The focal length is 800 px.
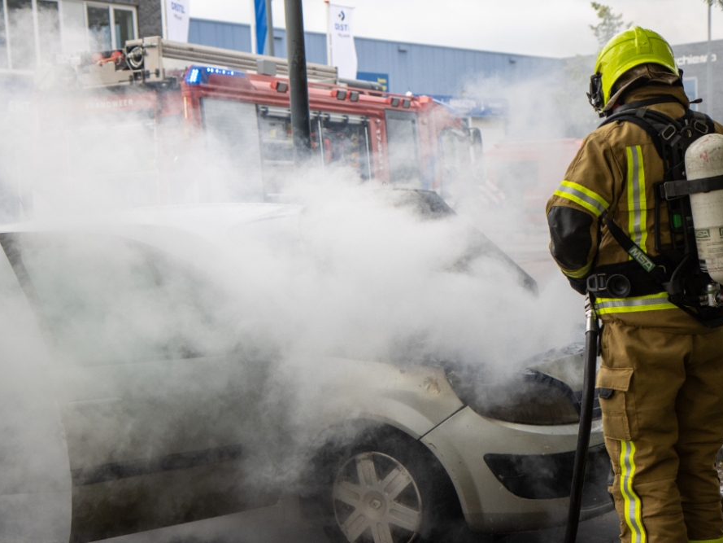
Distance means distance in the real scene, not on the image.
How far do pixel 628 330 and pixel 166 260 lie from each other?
1.81 metres

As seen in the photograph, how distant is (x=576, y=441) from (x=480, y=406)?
1.24ft

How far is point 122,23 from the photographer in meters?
16.4

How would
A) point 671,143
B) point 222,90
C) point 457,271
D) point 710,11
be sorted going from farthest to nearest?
point 222,90
point 710,11
point 457,271
point 671,143

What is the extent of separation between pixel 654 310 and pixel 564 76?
982 cm

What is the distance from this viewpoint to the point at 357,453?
3.02 metres

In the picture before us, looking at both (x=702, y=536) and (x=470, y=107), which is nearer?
(x=702, y=536)

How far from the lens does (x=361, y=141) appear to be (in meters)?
10.6

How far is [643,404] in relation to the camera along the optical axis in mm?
2341

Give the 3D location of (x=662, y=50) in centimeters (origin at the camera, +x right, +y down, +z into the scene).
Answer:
(98, -72, 259)

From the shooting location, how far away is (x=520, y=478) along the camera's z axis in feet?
9.24

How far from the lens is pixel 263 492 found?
10.1ft

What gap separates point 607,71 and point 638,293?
2.49ft

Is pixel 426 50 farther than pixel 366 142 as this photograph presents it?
Yes

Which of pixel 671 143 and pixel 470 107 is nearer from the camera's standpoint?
pixel 671 143

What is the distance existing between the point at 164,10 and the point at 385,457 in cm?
911

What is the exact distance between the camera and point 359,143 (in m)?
10.5

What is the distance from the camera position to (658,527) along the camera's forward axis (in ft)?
7.59

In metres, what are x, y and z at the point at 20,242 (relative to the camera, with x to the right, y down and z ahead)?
(-1.34, -0.12, 3.18)

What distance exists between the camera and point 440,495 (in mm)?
2897

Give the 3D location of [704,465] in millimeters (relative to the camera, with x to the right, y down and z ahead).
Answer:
(1061, 598, 2453)

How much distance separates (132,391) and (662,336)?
1.89 m

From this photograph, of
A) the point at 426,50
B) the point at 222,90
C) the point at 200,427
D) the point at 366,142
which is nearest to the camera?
the point at 200,427
